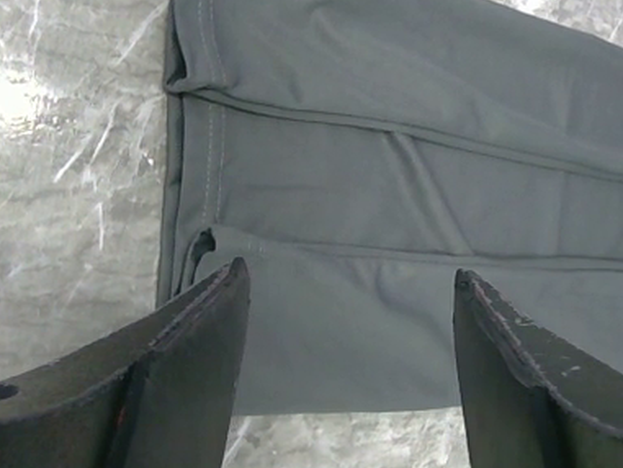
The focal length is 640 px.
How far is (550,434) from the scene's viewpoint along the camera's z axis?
0.070 m

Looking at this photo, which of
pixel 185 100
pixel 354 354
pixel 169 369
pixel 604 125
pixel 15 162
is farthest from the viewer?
pixel 604 125

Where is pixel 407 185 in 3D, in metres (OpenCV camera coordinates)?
(0.054, -0.027, 0.349)

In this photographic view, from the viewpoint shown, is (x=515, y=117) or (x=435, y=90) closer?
(x=435, y=90)

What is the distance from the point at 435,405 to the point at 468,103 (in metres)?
0.174

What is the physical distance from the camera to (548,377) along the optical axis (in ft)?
0.272

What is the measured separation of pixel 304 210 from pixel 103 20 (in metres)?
0.125

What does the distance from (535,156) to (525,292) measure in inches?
3.38

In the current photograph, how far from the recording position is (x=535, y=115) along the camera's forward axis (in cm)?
38.8

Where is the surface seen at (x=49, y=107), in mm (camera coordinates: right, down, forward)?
(-107, -52, 271)

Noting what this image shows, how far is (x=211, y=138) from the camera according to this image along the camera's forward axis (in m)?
0.298

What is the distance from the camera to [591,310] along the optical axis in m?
0.423

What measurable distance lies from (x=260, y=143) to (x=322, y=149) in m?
0.034

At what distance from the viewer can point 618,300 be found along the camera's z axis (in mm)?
435

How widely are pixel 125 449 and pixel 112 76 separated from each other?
0.227 metres

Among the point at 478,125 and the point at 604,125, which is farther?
the point at 604,125

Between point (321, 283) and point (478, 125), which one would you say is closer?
point (321, 283)

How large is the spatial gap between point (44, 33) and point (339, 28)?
0.135 meters

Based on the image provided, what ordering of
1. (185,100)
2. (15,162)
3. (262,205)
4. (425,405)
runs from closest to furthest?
(15,162)
(185,100)
(262,205)
(425,405)

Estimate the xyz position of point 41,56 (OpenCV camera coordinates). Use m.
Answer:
(-0.109, -0.072, 0.268)

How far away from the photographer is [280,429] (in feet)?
1.082

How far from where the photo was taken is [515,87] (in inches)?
14.96

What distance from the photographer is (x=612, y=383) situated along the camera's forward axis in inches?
3.15
